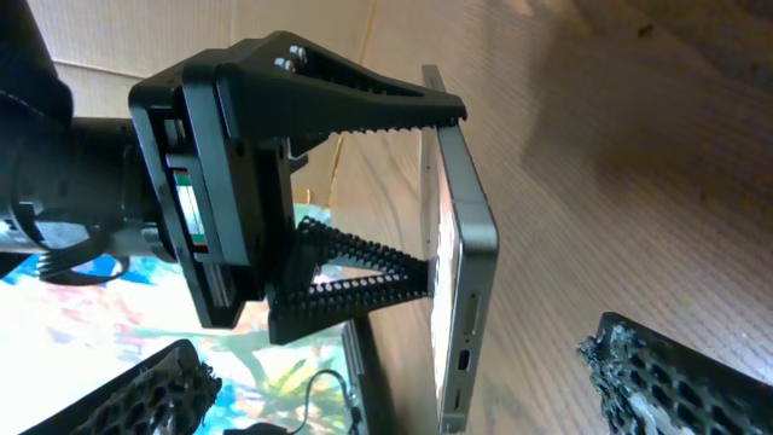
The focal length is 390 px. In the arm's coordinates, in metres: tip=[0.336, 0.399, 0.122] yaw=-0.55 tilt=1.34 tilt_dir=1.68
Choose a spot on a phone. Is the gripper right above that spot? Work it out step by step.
Phone: pixel (460, 235)
Where the gripper would land: (450, 363)
Error right in the image: about 0.029 m
Error up in the image: about 0.022 m
Image right, in the arm's axes = (cos(yaw), sin(yaw)) = (cos(-0.55), sin(-0.55)) = (0.853, -0.523)
Image up, in the arm's axes = (-sin(yaw), cos(yaw)) = (0.523, 0.853)
Move = error right * image right + error up * image up = 0.029 * (0.853, -0.523) + 0.022 * (0.523, 0.853) = (0.036, 0.004) m
Target = tip + move = (0.336, 0.399) + (0.036, 0.004) = (0.372, 0.403) m
Distance to move = sqrt(0.036^2 + 0.004^2) = 0.036 m
Lined up (within 0.02 m)? 0.036 >= 0.02, so no
